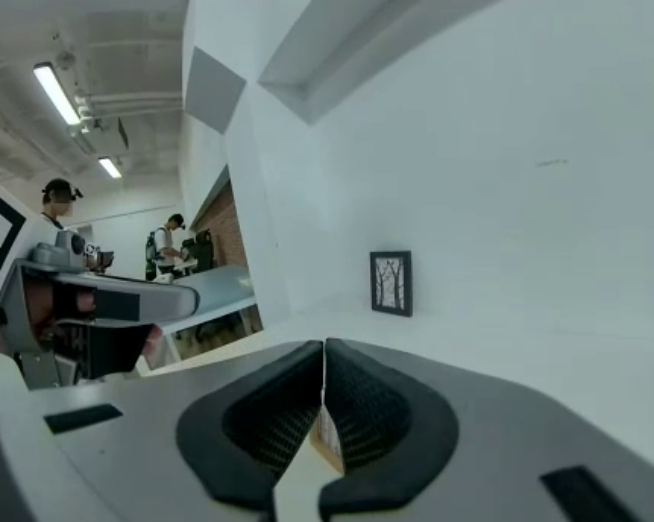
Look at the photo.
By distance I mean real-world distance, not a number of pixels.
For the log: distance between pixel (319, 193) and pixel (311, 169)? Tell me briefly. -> The distance is about 80 mm.
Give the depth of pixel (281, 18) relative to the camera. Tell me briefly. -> It's about 375 mm away.
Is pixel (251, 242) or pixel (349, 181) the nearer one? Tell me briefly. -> It looks like pixel (349, 181) is nearer.
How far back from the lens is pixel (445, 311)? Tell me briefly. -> It's roughly 477 mm from the lens.
